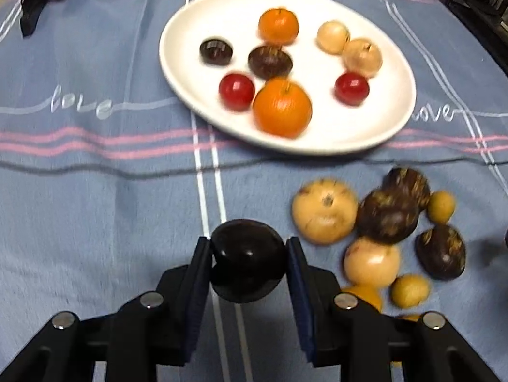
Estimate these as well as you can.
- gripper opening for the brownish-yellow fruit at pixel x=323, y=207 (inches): 2
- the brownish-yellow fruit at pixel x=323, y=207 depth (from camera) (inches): 7
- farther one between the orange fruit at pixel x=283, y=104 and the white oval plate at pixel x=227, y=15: white oval plate
